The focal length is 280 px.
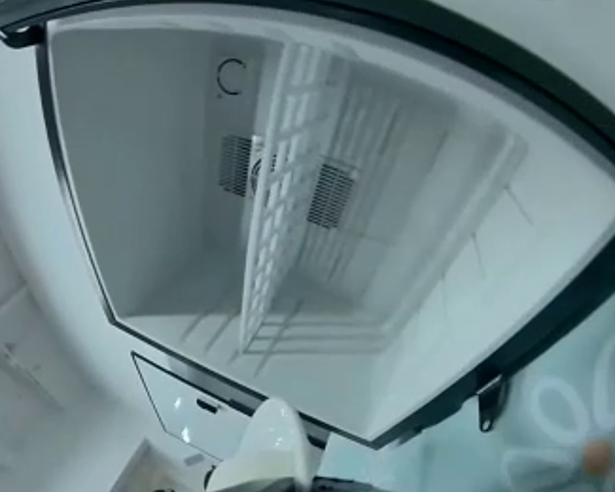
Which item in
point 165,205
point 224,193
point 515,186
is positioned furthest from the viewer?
point 224,193

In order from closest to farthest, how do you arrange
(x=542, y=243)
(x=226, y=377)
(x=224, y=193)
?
1. (x=542, y=243)
2. (x=226, y=377)
3. (x=224, y=193)

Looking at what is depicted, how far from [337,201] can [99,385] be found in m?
2.897

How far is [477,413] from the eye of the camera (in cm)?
20.4

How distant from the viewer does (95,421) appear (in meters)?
1.975

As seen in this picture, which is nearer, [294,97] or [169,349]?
[294,97]

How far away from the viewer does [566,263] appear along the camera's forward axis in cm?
14.3

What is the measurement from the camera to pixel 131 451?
1.896 metres

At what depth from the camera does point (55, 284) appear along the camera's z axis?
141.3cm

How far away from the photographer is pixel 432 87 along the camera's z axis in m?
0.282

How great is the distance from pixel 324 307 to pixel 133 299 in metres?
0.293

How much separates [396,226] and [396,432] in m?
0.259

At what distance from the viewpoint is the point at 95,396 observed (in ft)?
7.017

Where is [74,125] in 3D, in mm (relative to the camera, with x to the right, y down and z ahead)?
(-204, -123, 224)

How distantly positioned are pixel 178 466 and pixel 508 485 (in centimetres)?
319.0

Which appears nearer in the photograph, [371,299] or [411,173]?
[411,173]

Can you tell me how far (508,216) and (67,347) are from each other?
2859mm

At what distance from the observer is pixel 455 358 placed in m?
0.219

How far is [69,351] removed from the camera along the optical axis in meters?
1.902

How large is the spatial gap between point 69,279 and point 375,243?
1696 millimetres

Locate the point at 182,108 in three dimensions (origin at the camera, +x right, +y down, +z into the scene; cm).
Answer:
(-14.7, -17.4, 34.1)

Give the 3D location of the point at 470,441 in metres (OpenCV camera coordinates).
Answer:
(0.149, 0.162, 0.192)

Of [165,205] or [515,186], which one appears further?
[165,205]
